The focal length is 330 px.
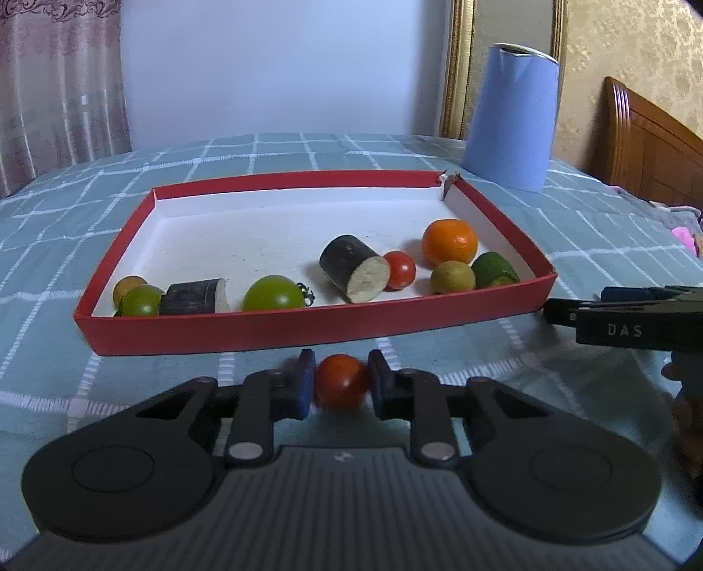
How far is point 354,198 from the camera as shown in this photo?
31.7cm

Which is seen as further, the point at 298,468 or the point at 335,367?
the point at 335,367

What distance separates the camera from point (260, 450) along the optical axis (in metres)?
0.061

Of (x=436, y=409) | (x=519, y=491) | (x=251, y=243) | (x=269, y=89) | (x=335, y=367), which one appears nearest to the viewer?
(x=519, y=491)

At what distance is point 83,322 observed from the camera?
5.23 inches

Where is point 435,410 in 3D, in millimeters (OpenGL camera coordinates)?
(24, -34, -77)

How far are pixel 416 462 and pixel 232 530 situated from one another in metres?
0.038

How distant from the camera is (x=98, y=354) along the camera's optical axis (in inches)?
5.88

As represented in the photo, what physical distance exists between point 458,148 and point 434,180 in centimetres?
33.1

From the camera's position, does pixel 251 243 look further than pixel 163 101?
No

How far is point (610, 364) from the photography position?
6.23 inches

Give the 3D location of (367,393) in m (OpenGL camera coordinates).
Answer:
(0.011, -0.051, -0.139)

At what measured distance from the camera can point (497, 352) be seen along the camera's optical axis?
0.176 meters

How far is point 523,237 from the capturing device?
9.11 inches

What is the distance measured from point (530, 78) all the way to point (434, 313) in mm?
405

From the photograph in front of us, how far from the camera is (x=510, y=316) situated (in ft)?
0.659

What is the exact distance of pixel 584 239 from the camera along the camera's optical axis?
311 millimetres

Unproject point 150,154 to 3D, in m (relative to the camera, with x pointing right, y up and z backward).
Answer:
(-0.345, 0.221, -0.483)

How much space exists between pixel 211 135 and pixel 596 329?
1.206 m

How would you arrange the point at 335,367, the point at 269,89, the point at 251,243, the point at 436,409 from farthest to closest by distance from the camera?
the point at 269,89 → the point at 251,243 → the point at 335,367 → the point at 436,409

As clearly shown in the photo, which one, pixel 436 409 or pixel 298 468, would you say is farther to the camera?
pixel 436 409

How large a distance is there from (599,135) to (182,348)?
133.9cm

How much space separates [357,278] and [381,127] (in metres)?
0.967
